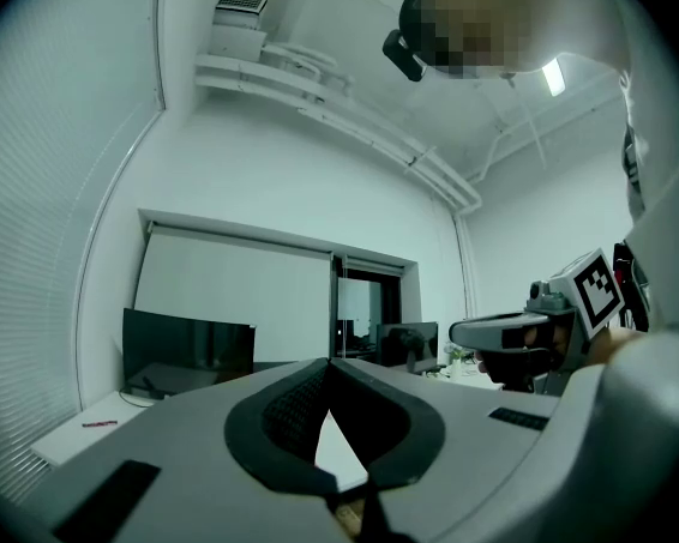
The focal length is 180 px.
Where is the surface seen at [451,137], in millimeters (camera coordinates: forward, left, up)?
(2003, -1606, 1877)

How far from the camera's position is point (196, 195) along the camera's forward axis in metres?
0.90

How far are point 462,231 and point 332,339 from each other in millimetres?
2493

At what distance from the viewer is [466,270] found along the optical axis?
2.31 meters

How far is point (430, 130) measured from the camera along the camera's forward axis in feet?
6.37

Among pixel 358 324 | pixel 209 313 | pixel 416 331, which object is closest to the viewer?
pixel 209 313

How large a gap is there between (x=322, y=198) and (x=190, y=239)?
3.313 ft

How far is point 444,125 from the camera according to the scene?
185.0cm

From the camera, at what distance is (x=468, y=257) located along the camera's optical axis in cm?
236.9

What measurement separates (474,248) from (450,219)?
57.9 cm

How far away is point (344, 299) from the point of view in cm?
157.6

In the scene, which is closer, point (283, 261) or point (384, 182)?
point (283, 261)

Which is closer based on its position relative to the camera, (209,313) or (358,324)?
(209,313)

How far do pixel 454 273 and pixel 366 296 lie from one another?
133.3 cm

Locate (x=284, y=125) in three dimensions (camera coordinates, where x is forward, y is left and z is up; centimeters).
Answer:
(138.2, 48.9, 138.5)

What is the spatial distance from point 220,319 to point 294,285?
0.55 m

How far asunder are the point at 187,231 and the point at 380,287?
1.73 m

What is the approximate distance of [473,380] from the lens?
1124mm

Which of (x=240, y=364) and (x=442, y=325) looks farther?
(x=442, y=325)

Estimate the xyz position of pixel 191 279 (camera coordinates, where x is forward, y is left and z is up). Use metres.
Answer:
(0.931, 0.929, -0.053)

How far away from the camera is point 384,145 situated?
1.57 metres

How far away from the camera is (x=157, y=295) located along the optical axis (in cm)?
80.3

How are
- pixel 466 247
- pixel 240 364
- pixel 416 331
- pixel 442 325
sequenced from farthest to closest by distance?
pixel 466 247 → pixel 442 325 → pixel 416 331 → pixel 240 364
